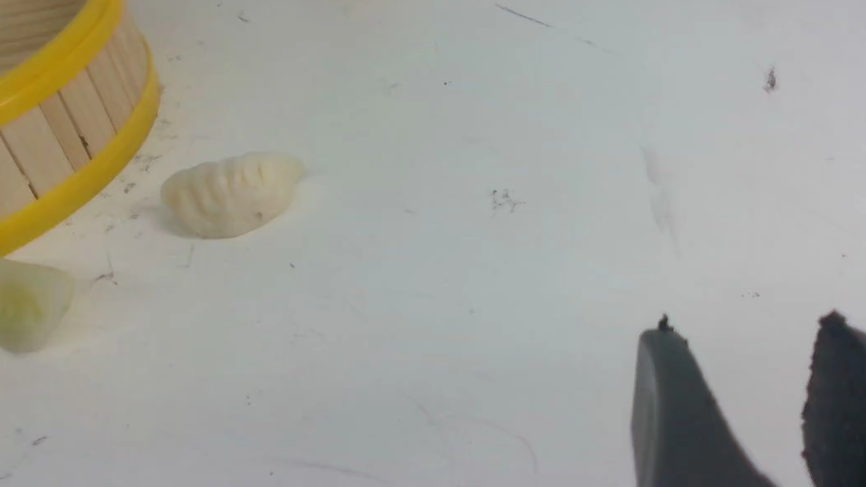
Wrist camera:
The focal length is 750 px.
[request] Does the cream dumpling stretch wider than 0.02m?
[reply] yes
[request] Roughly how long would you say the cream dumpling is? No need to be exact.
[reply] around 0.05m
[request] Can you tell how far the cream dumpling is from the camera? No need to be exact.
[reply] around 0.31m
